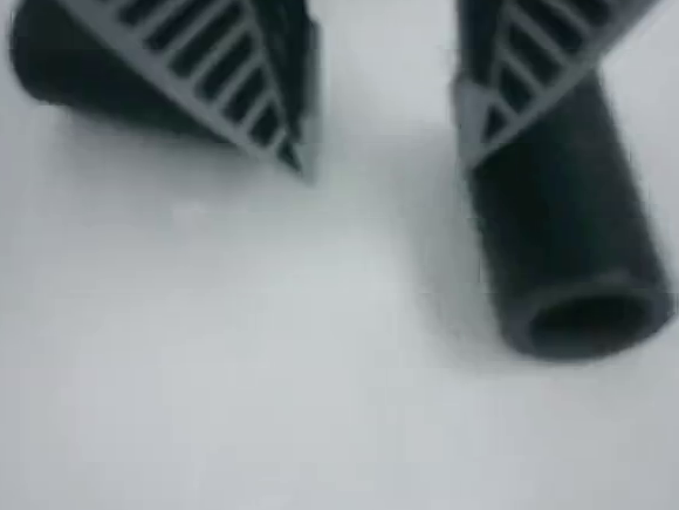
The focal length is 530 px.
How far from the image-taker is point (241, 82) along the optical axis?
0.279ft

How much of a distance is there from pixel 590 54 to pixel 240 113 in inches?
2.14

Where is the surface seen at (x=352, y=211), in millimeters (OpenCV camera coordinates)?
(4, -12, 144)

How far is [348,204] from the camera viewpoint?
14.3cm

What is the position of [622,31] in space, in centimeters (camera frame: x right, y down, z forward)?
(3.4, -2.7, 6.3)

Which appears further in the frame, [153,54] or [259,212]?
[259,212]

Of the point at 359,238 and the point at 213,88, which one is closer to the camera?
the point at 213,88

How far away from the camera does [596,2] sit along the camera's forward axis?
6.2 cm

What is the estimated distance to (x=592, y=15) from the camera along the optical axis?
63 mm

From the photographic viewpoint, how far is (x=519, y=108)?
0.084 metres

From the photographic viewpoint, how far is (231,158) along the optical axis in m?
0.138

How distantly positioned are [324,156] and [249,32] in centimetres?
6.4

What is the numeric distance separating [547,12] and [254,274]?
105 millimetres

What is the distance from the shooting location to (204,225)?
145mm

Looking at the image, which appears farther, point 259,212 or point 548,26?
point 259,212

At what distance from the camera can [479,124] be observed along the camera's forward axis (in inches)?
3.62

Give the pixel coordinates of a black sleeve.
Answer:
(573, 266)
